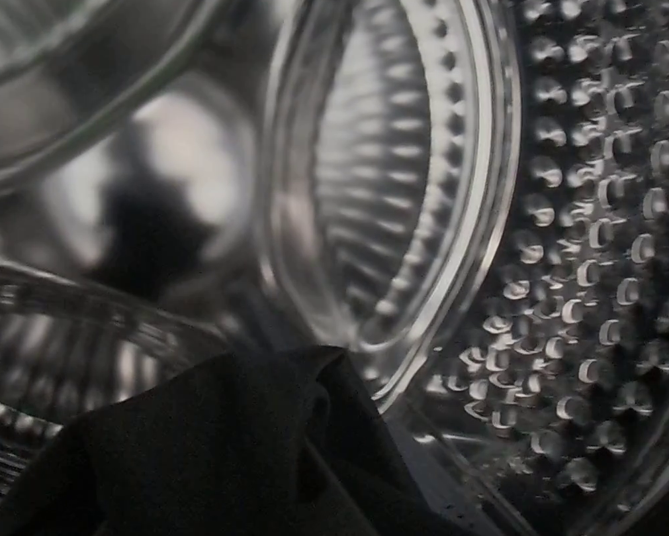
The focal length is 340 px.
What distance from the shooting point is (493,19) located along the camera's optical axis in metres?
0.190

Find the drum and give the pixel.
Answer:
(621, 122)

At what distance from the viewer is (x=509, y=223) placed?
24.9cm

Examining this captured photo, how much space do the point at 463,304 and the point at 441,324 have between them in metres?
0.024

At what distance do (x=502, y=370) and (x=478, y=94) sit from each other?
19.0cm

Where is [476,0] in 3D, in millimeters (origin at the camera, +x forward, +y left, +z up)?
(185, -106, 163)

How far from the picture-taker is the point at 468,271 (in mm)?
275

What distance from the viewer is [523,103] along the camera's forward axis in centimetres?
21.3

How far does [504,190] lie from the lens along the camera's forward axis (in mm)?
247

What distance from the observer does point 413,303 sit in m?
0.281

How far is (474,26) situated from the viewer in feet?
0.653

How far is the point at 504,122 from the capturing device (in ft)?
0.748

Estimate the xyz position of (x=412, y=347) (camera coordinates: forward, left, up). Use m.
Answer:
(0.287, -0.063, -0.063)
